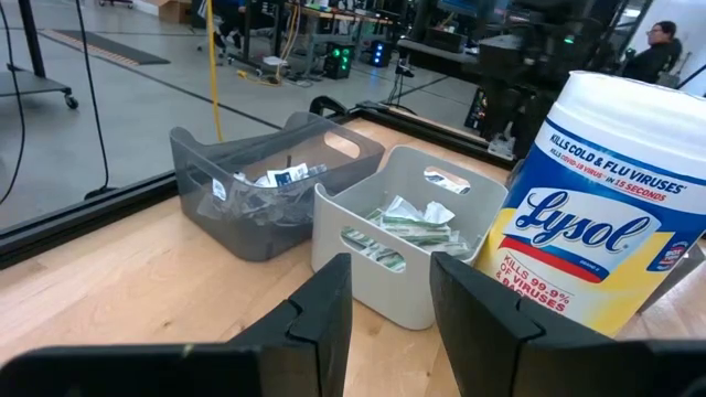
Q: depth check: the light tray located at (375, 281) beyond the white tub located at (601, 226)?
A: Yep
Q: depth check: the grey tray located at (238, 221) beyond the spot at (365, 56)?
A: Nope
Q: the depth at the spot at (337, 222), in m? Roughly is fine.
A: 0.28
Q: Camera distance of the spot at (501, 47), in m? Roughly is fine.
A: 0.36
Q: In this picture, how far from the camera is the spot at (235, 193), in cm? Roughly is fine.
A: 28
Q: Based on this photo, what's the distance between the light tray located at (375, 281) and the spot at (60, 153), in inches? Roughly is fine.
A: 84
